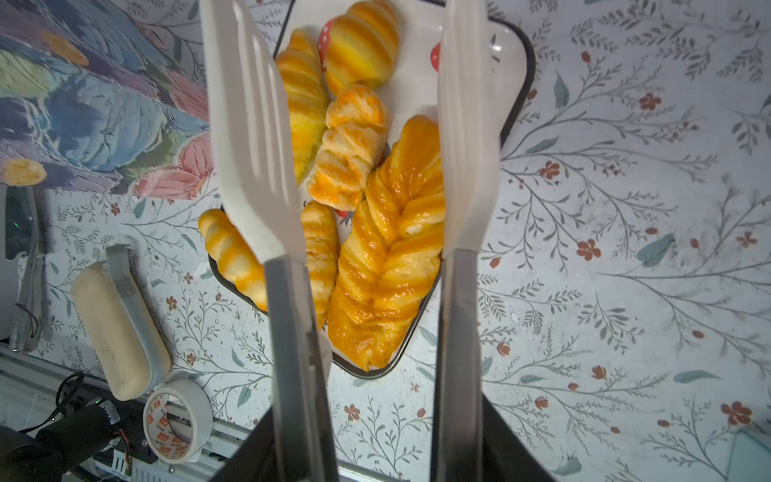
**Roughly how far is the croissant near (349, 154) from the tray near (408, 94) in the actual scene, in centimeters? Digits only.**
9.0

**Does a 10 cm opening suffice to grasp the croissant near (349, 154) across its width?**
Yep.

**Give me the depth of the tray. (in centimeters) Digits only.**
28.0

